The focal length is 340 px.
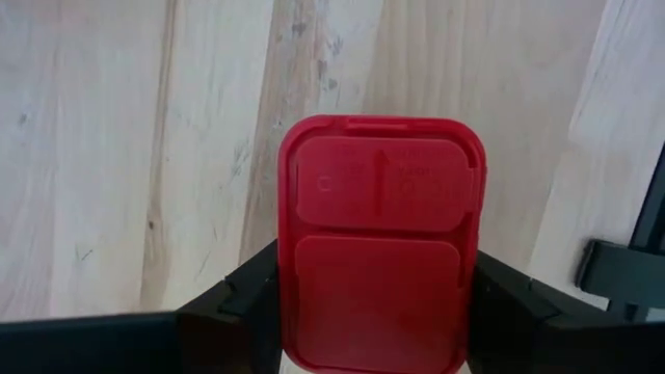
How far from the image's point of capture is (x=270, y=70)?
148 millimetres

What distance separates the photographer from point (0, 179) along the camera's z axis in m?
0.161

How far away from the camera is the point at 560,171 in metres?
0.152

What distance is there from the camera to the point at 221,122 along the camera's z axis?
0.153 meters

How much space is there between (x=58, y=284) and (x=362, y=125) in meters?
0.187

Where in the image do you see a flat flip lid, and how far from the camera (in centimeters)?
(379, 239), 7.6 centimeters

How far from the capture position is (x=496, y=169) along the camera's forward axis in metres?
0.152

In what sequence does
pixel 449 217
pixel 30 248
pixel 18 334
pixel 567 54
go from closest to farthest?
pixel 18 334
pixel 449 217
pixel 567 54
pixel 30 248

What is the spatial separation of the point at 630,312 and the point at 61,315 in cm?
28.5

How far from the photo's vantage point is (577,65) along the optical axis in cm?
14.3

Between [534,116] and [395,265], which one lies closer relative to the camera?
[395,265]

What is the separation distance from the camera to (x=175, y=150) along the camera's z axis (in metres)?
0.156

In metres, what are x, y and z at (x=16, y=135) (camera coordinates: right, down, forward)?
(-0.150, -0.026, 0.157)

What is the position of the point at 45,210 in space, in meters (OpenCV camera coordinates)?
(-0.142, 0.010, 0.163)

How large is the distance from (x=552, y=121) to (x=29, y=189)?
0.809ft

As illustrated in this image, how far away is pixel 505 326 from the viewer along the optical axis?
0.232ft

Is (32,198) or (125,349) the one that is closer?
(125,349)

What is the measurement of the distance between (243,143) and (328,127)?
8.9cm
